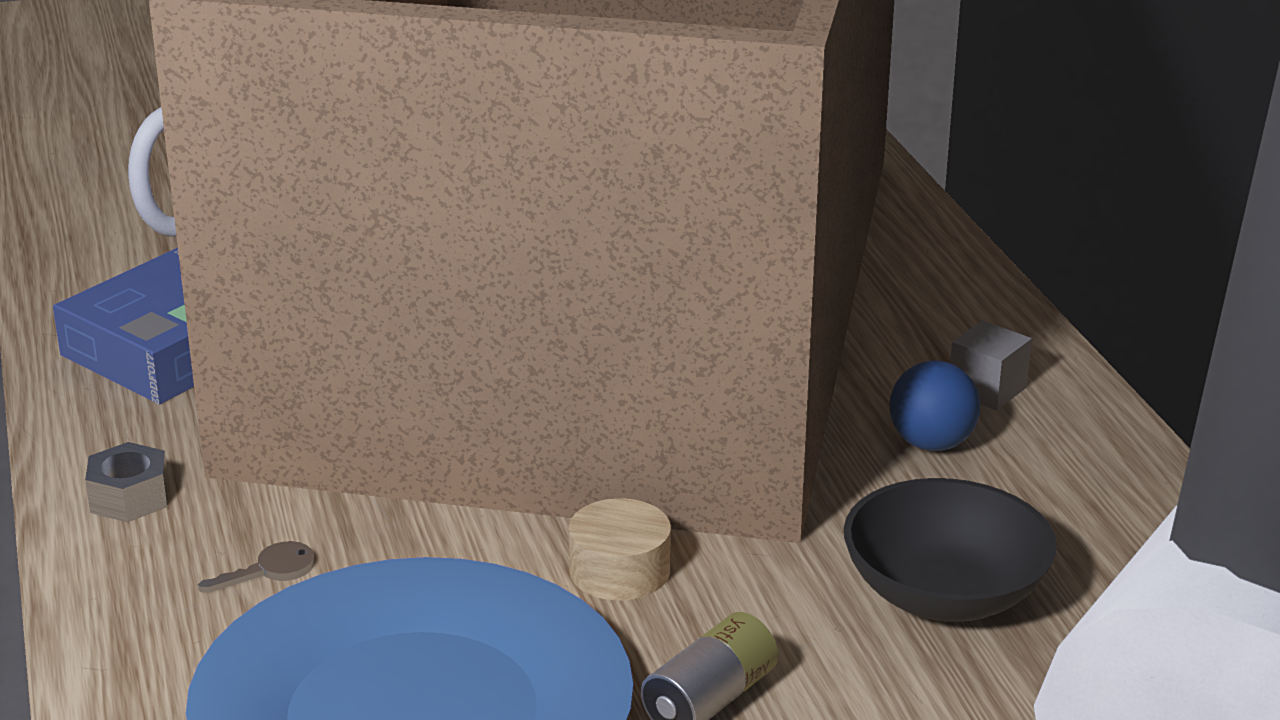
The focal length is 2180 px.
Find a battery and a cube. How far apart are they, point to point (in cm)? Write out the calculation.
Battery: at (711, 670), depth: about 79.3 cm
Cube: at (993, 362), depth: about 98.4 cm
Offset across the image: about 17.5 cm
Depth offset = 98.4 - 79.3 = 19.1 cm
Total distance = sqrt(offset across the image^2 + depth offset^2) = sqrt(17.5^2 + 19.1^2) = 25.9 cm
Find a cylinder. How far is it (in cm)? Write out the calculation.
Pixel: (619, 549)
Opposite edges: (569, 549), (669, 549)
Size in pixels = 669 - 569 = 100 px
Physical size: about 4.0 cm
Distance from the camera = focal length * physical size / size in pixels = 2180 * 4.0 / 100 = 87.2 cm
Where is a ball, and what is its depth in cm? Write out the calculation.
Pixel: (934, 405)
Opposite edges: (903, 373), (966, 437)
Size in pixels = sqrt((966 - 903)^2 + (437 - 373)^2) = 90 px
Physical size: about 3.9 cm
Distance from the camera = focal length * physical size / size in pixels = 2180 * 3.9 / 90 = 94.5 cm
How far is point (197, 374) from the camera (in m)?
0.92
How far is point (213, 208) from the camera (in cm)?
87.5
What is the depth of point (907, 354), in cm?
103.8
